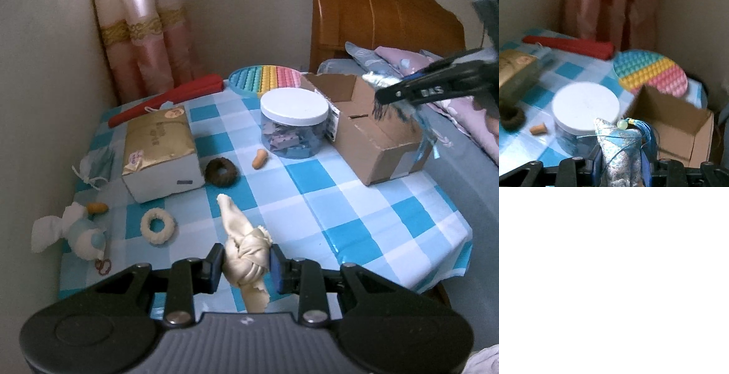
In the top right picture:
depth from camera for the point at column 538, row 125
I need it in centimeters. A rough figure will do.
29
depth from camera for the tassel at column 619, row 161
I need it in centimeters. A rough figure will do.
14
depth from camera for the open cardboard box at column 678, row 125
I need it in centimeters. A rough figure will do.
33
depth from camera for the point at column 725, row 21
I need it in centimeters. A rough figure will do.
89
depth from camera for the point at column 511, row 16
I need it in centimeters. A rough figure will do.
47
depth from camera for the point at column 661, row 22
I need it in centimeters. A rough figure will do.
105
